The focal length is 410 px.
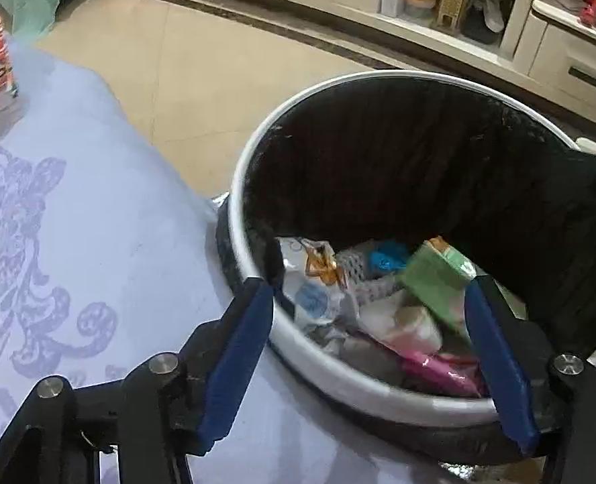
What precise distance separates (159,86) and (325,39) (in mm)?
514

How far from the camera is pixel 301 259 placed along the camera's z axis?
24.8cm

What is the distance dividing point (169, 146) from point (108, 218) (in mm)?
792

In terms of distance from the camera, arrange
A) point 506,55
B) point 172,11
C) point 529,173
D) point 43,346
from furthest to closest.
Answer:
1. point 172,11
2. point 506,55
3. point 529,173
4. point 43,346

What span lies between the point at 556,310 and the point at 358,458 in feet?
0.518

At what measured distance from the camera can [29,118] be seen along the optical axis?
0.820 feet

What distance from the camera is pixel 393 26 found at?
101.1 cm

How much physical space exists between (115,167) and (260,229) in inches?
3.89

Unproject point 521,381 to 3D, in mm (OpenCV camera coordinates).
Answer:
(43, 30, 71)

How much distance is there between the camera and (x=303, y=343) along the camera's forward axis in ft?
0.446

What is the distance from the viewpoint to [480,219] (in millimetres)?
274

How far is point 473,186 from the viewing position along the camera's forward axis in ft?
0.865

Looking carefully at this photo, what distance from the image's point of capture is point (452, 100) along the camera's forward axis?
9.22 inches

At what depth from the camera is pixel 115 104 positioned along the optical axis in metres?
0.268

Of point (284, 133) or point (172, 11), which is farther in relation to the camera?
point (172, 11)

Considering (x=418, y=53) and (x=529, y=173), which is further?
(x=418, y=53)

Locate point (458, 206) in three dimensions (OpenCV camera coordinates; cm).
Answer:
(11.5, -2.4, 28.1)

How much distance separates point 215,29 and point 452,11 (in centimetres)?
74.3

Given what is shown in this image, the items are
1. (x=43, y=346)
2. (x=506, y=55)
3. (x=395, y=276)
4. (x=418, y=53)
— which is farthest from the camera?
(x=418, y=53)

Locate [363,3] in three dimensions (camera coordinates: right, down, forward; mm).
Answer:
(168, -668, 1016)

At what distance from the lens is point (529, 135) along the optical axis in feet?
0.714

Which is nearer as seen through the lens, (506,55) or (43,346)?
(43,346)

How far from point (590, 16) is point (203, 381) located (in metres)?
1.066
